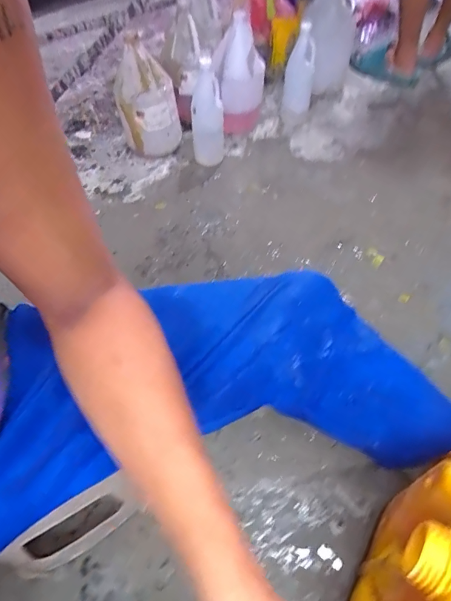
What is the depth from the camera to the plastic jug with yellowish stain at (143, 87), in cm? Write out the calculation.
Edge pixels: (131, 31), (157, 157)
Real size across the line of sight ≈ 34.0 cm
Apparent size = √((157 − 131)² + (157 − 31)²) = 129 px
Focal length ≈ 410 px
Distance = focal length × real size / apparent size = 410 × 34.0 / 129 = 108.1 cm
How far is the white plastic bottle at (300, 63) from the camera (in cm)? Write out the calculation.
Edge pixels: (307, 20), (293, 116)
Real size across the line of sight ≈ 30.1 cm
Apparent size = √((307 − 293)² + (116 − 20)²) = 97 px
Distance = focal length × real size / apparent size = 410 × 30.1 / 97 = 127.2 cm
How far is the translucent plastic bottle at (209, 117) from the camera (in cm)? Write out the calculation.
Edge pixels: (205, 68), (209, 167)
Real size across the line of sight ≈ 26.2 cm
Apparent size = √((209 − 205)² + (167 − 68)²) = 99 px
Distance = focal length × real size / apparent size = 410 × 26.2 / 99 = 108.5 cm
